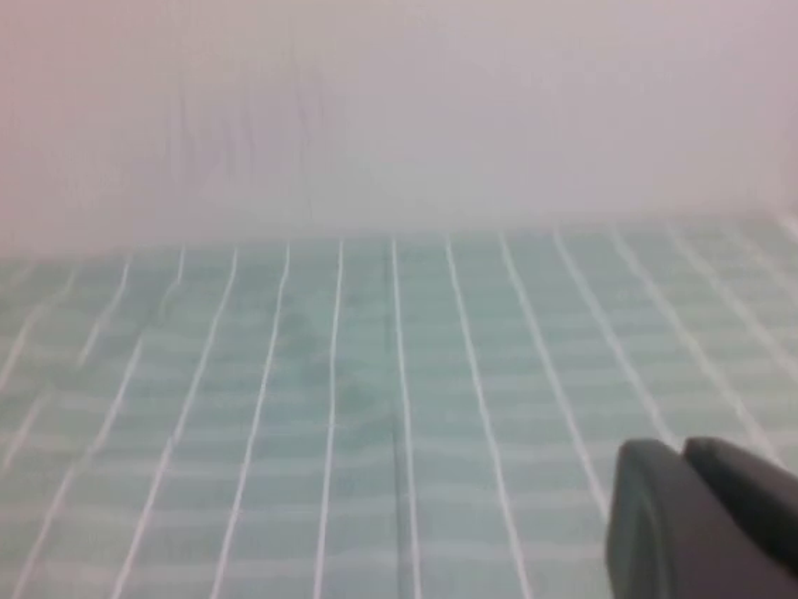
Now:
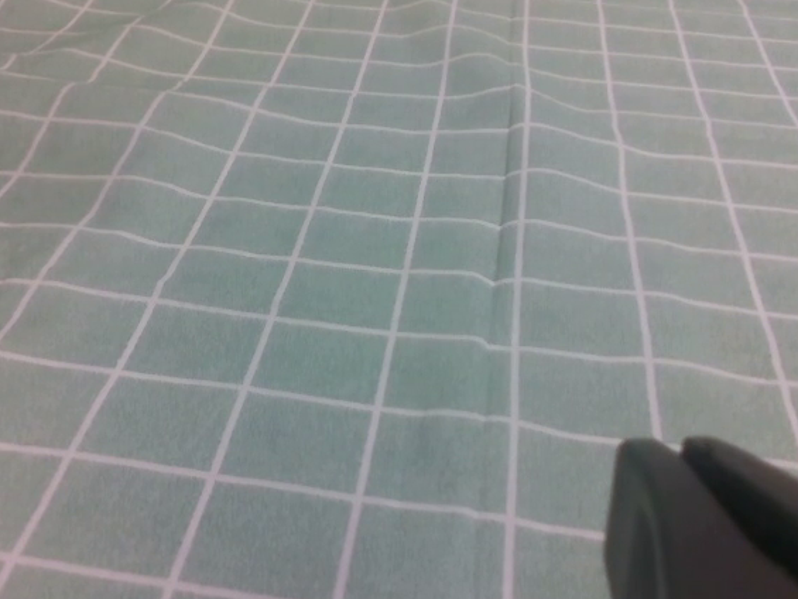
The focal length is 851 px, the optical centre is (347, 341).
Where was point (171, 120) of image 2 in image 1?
[81, 496]
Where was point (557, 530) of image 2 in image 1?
out of view
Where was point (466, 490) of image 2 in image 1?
out of view
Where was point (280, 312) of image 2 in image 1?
out of view
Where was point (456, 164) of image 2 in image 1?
[352, 492]
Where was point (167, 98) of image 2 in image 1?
[77, 472]
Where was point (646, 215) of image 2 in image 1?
[530, 517]
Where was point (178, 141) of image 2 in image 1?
[89, 518]
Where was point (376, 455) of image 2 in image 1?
out of view
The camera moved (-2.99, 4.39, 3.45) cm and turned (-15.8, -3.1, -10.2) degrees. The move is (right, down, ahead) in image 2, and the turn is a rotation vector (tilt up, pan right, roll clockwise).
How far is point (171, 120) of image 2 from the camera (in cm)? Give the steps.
In image 1: (81, 496)
Lens distortion: small
With the camera's turn undone = (81, 496) rotated by (15.8, 3.1, 10.2) degrees = (130, 215)
Shift in y = 215 − 120 = 95 px
Pixels from centre = 215 − 341 = -126 px
Depth = (focal length × move down − pixels from centre × move ahead) ÷ shift = (851 × 4.39 − (-126) × 3.45) ÷ 95 = (3735.89 − (-434.7)) ÷ 95 = 4170.59 ÷ 95 = 43.9 cm
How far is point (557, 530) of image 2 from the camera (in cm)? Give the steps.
In image 1: out of view, so can't triangulate
Depth by eye ≈ 26.4 cm
